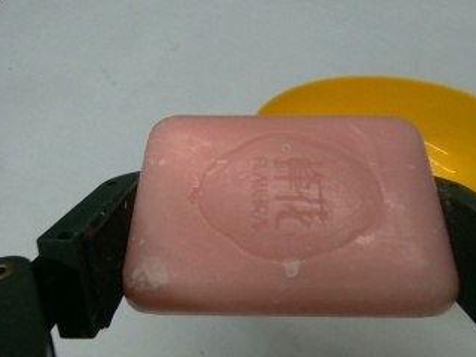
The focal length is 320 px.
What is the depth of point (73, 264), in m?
0.063
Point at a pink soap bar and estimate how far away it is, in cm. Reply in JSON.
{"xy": [287, 226], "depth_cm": 7.2}
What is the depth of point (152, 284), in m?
0.069
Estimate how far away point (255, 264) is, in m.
0.069
